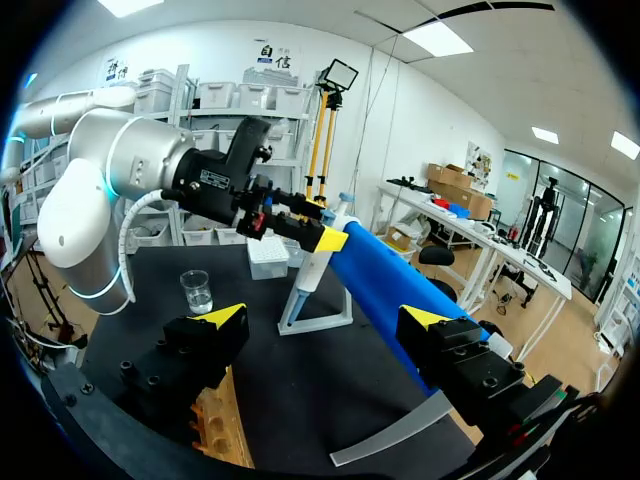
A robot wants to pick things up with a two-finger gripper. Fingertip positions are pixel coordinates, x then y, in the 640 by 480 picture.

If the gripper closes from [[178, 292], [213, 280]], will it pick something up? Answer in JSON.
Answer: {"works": true}

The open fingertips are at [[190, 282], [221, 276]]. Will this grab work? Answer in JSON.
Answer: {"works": false, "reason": "finger_hits_object"}

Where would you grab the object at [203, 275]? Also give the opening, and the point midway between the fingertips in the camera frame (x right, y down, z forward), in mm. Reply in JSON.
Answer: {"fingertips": [[179, 292], [214, 284]], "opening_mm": 87, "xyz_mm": [-279, 119, 390]}

